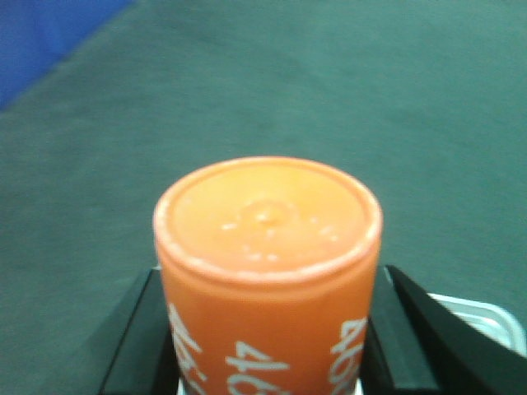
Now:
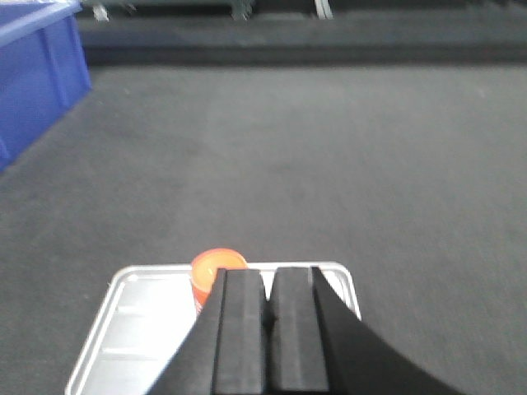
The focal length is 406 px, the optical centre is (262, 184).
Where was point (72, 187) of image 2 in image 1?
[130, 105]
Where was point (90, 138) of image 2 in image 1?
[161, 38]
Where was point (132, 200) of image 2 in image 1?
[202, 137]
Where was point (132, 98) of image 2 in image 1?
out of view
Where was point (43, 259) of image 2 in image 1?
[79, 208]
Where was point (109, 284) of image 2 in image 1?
hidden
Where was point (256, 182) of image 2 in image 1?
[374, 136]
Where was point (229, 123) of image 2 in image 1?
[341, 37]
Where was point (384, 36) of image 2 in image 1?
out of view
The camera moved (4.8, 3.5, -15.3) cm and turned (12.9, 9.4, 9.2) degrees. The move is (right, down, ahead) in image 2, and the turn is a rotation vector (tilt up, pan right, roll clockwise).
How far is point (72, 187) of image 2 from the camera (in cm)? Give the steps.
Same point in image 1: (130, 105)
Lens distortion: small
Corrected for the turn = (130, 105) rotated by (-12.9, -9.4, -9.2) degrees = (49, 224)
Disparity in y = 224 - 187 = 37 px
Pixels from centre = 224 - 184 = 40 px
Depth = (focal length * move down - pixels from centre * move ahead) / disparity = (406 * 3.5 - 40 * (-15.3)) / 37 = (1421 - (-612)) / 37 = 2033 / 37 = 54.9 cm
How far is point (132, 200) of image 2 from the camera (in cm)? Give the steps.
Same point in image 1: (202, 137)
Lens distortion: small
Corrected for the turn = (202, 137) rotated by (-12.9, -9.4, -9.2) degrees = (132, 245)
Disparity in y = 245 - 200 = 45 px
Pixels from centre = 245 - 184 = 61 px
Depth = (focal length * move down - pixels from centre * move ahead) / disparity = (406 * 3.5 - 61 * (-15.3)) / 45 = (1421 - (-933.3)) / 45 = 2354.3 / 45 = 52.3 cm
